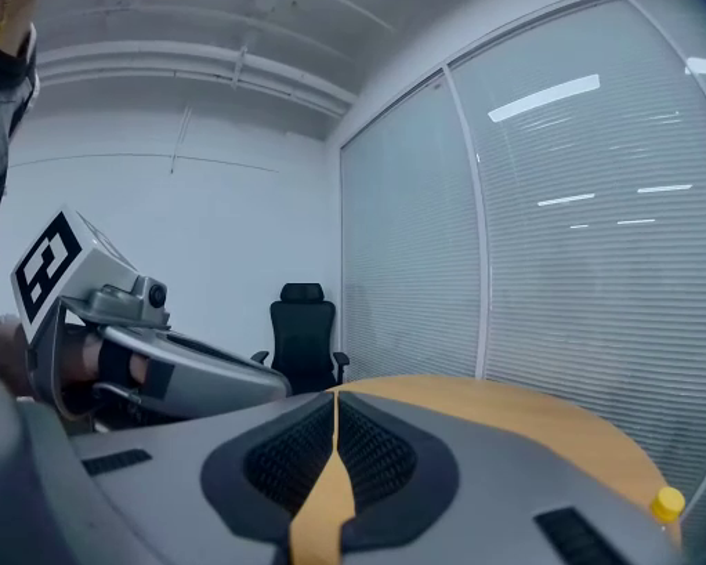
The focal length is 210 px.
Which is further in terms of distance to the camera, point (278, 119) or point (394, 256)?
point (278, 119)

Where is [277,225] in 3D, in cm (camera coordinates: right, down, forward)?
(-61.9, -47.0, 161.8)

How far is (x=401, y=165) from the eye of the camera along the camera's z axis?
1.191 meters

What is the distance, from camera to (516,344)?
71.6cm

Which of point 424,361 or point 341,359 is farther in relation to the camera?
point 341,359

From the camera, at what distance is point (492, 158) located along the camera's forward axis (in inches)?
30.47

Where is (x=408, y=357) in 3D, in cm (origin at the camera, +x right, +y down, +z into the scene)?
(32.0, 42.5, 114.7)

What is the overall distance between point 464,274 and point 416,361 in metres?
0.533

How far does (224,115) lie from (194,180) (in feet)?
2.273

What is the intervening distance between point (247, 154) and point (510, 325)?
2.097m

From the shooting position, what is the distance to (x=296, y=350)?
1.516 m

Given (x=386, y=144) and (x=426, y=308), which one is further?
(x=386, y=144)

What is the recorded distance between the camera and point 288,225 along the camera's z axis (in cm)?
167.1

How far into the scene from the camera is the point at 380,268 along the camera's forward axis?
134.6 cm

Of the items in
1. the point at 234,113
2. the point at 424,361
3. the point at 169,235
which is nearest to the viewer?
the point at 424,361

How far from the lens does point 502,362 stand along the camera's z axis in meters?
0.753

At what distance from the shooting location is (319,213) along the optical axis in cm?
183.3

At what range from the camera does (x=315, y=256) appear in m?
1.802

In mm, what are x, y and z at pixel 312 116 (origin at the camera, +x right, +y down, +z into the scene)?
(-385, -1735, 1830)

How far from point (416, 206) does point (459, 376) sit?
90.4 cm

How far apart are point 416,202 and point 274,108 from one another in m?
1.714

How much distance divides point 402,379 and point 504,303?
0.525m

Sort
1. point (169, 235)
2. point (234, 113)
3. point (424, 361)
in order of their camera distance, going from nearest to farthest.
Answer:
point (424, 361) < point (169, 235) < point (234, 113)
